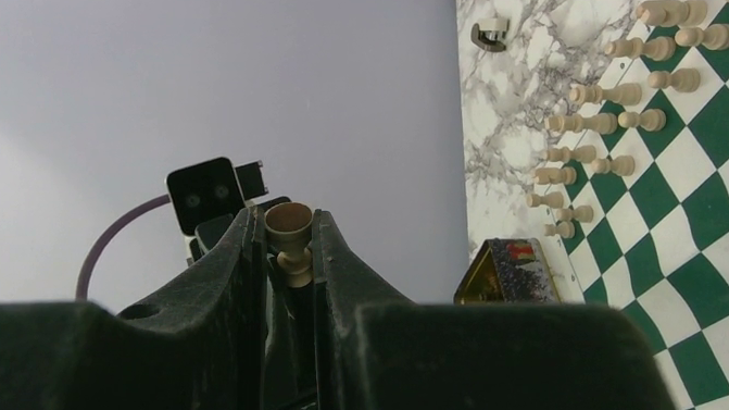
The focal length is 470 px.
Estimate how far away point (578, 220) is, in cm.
42.3
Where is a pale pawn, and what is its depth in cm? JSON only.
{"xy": [649, 120], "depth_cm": 33.5}
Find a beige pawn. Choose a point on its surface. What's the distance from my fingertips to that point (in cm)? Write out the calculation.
Where the fingertips would meet: pixel (291, 220), depth ≈ 14.9 cm
Beige pawn: pixel (683, 81), depth ≈ 30.3 cm
Ahead = object depth − fingertip depth = 30.3 − 14.9 = 15.4 cm
Right of the fingertips ≈ 24.9 cm
Down from the fingertips ≈ -7.1 cm
Straight-line distance = √(ahead² + right² + down²) = √(15.4² + 24.9² + (-7.1)²) = 30.1 cm
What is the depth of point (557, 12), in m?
0.474
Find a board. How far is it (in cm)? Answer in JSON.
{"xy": [665, 258], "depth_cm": 32.9}
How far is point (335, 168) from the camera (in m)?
0.824
